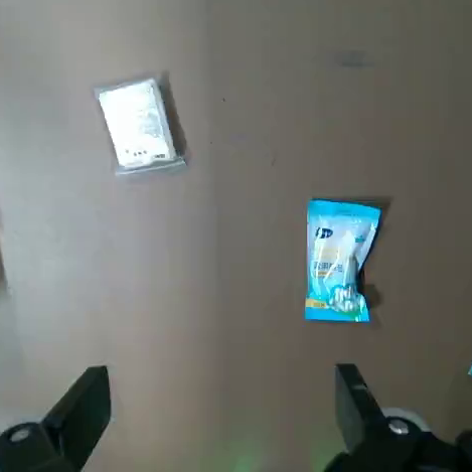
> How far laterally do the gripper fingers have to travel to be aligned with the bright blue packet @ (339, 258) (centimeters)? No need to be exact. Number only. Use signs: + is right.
13
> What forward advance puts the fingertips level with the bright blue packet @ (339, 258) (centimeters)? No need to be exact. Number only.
37
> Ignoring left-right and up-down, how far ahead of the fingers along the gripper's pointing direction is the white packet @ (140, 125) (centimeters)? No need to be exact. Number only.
34
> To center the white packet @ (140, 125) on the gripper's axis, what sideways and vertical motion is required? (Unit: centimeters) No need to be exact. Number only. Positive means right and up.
[-12, 15]
